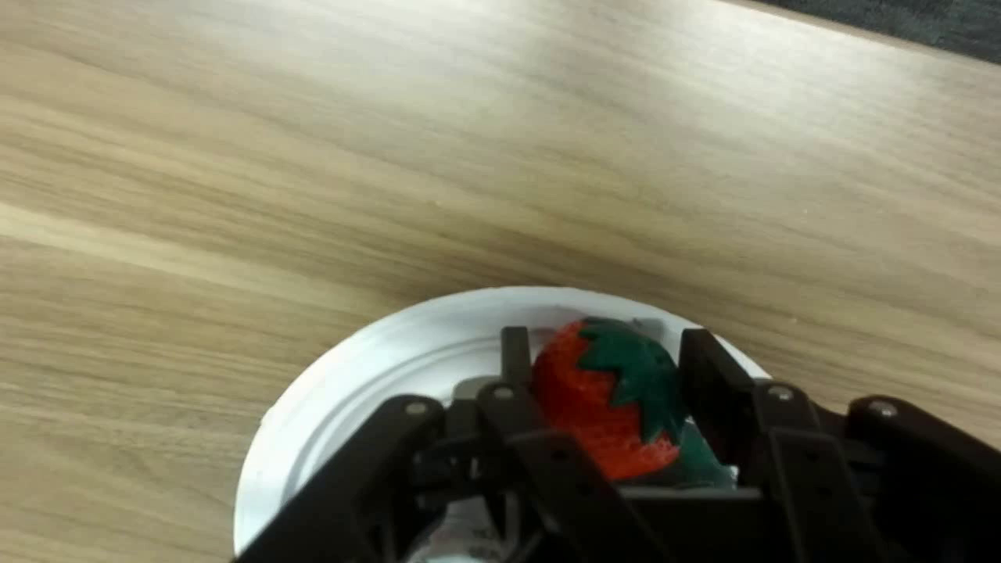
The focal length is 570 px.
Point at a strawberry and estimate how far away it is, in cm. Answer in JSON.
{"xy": [606, 393], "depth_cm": 14.7}
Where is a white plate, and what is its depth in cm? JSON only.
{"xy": [428, 346], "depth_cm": 19.1}
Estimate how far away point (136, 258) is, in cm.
20.1
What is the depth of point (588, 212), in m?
0.195
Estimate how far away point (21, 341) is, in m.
0.210
